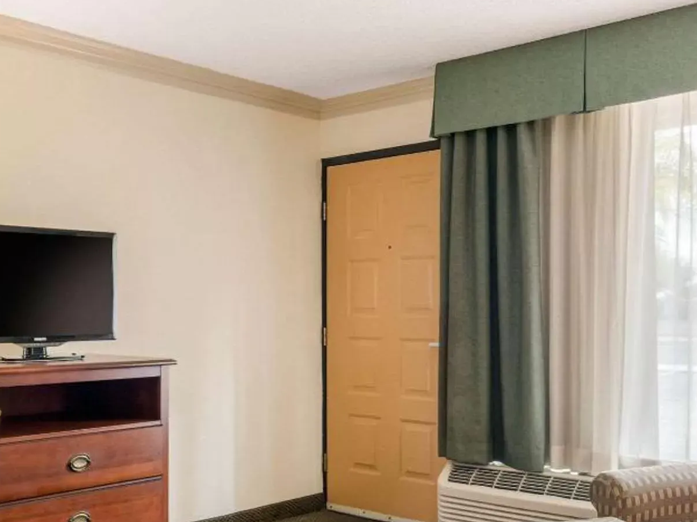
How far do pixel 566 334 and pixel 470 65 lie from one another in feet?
4.36

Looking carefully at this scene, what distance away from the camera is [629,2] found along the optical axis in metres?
3.71

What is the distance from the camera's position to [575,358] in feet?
13.4

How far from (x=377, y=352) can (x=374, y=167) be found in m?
0.99

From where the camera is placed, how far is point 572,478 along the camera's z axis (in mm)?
3962

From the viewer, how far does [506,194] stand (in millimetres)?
4208

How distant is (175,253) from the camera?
4.19 meters

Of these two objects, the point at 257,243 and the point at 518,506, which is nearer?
the point at 518,506

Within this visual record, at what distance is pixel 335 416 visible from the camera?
4902 millimetres

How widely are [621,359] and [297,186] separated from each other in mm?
1945

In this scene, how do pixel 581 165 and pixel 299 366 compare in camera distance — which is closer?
pixel 581 165

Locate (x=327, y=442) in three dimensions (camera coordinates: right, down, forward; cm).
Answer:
(-13, 105, 493)

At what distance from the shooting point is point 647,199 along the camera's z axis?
12.9 feet

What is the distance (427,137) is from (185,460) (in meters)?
2.04

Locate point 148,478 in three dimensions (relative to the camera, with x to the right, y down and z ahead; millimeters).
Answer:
(-772, 843, 3227)

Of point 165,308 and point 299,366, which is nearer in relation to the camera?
point 165,308

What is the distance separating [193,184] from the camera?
14.1ft

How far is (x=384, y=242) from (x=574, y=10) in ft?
4.93

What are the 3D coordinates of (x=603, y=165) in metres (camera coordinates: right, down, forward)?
(1.07, -0.39, 4.05)

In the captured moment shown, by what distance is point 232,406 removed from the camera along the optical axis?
442cm

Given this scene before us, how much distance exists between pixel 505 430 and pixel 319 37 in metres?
1.97
